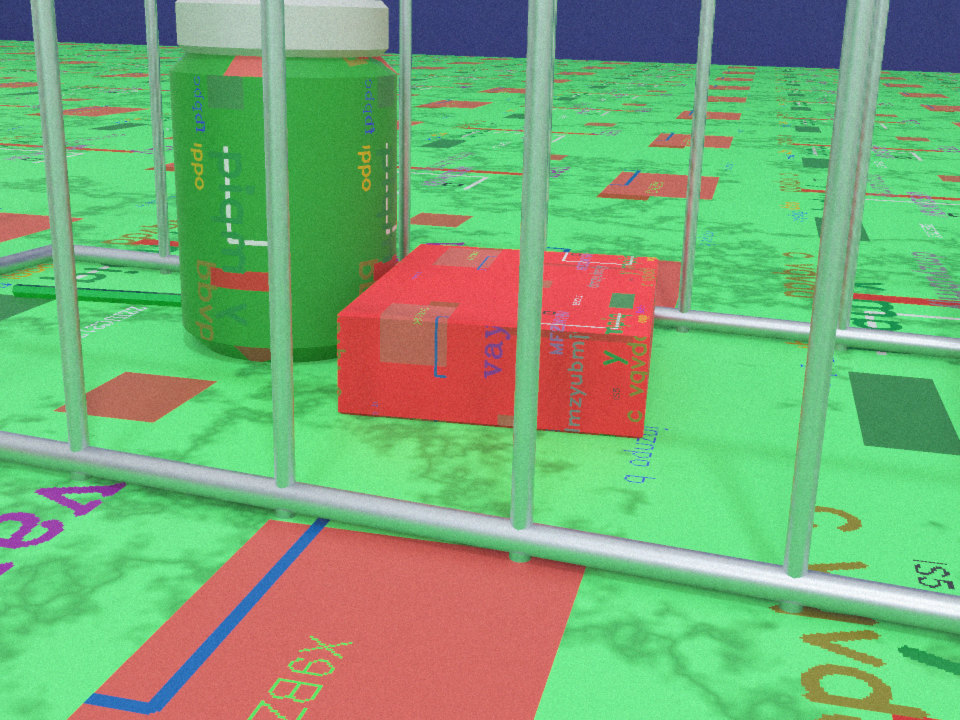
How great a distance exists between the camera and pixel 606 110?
1.247 meters

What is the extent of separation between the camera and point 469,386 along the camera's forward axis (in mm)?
275

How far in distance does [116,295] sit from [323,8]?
0.138 m

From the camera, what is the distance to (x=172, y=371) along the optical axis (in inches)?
12.33

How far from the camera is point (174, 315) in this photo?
37.0 cm

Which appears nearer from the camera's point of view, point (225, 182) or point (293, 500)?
point (293, 500)

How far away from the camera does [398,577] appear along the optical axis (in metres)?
0.202

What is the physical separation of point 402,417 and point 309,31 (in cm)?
10.4

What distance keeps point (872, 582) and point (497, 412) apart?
10.8 centimetres

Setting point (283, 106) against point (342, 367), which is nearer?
point (283, 106)

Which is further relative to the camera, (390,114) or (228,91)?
(390,114)

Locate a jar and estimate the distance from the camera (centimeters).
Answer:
(321, 169), 30.5 centimeters

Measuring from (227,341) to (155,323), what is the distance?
5.3cm

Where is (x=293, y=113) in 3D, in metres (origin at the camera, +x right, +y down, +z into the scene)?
(-0.049, -0.065, 0.298)

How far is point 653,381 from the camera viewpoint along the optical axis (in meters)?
0.315

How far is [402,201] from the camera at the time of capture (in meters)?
0.386

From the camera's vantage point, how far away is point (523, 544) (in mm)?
206

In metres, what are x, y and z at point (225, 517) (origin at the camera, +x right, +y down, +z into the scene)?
(-0.050, 0.031, 0.224)
